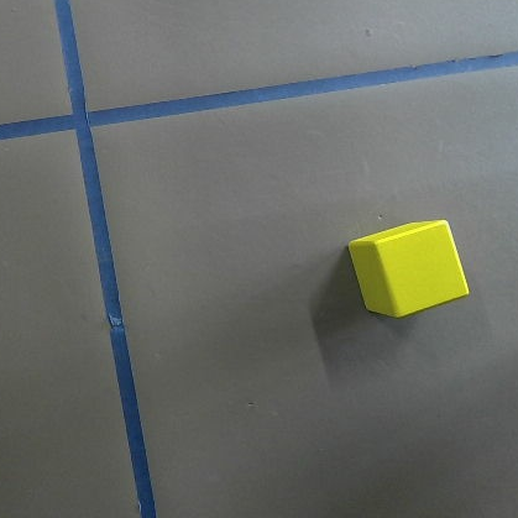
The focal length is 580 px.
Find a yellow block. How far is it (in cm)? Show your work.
Location: (409, 271)
Opposite edges: (360, 283), (458, 254)
Size in the image = sqrt((458 - 360)^2 + (283 - 254)^2) = 102 px
Physical size: about 6.4 cm
Distance from the camera = focal length * physical size / size in the image = 580 * 6.4 / 102 = 36.4 cm
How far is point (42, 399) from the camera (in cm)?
36.3
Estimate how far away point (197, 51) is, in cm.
39.1
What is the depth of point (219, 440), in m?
0.375
